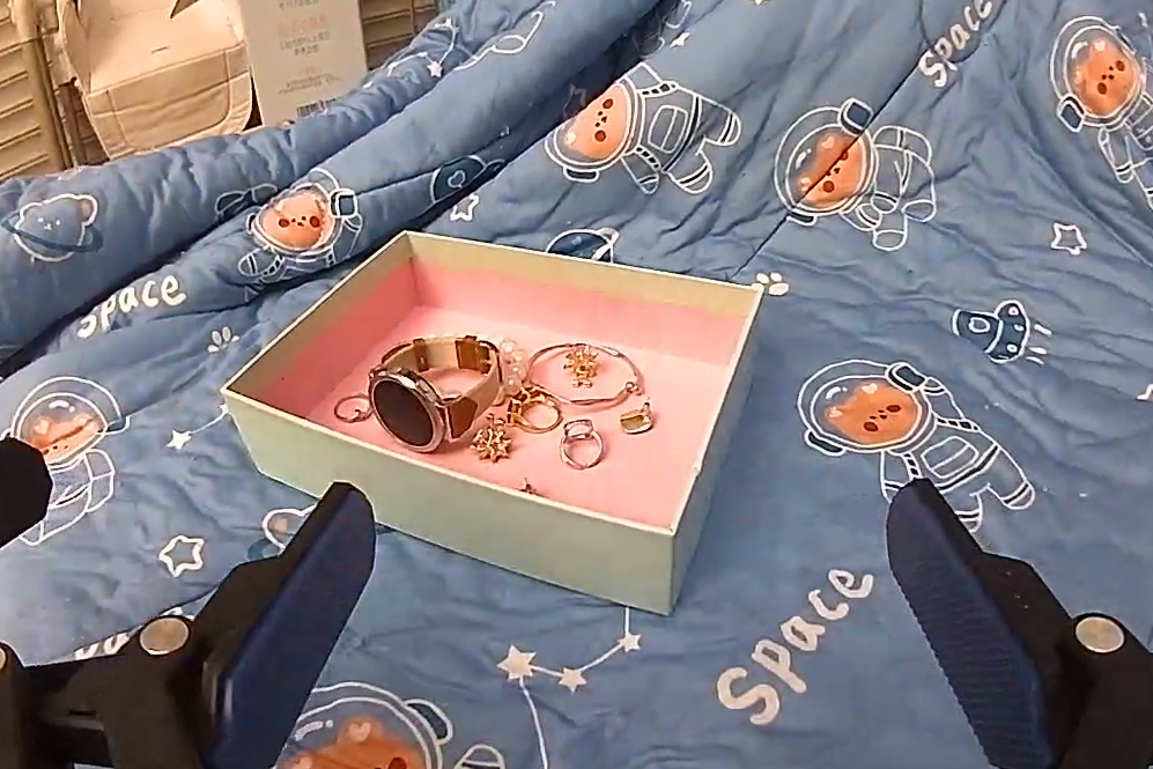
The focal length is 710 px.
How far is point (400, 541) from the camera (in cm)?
26.0
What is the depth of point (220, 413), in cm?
31.0
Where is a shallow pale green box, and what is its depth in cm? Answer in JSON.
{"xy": [574, 547], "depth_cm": 22.7}
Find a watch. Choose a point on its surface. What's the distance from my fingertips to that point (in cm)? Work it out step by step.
Where the fingertips would meet: at (633, 485), depth ~ 12.9 cm
Watch: at (420, 418), depth ~ 29.2 cm
Forward = object depth - fingertip depth = 29.2 - 12.9 = 16.3 cm
Right of the fingertips ~ -8.9 cm
Down from the fingertips ~ 1.8 cm
Total distance = sqrt(forward**2 + right**2 + down**2) = sqrt(16.3**2 + (-8.9)**2 + 1.8**2) = 18.7 cm
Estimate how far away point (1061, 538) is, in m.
0.24
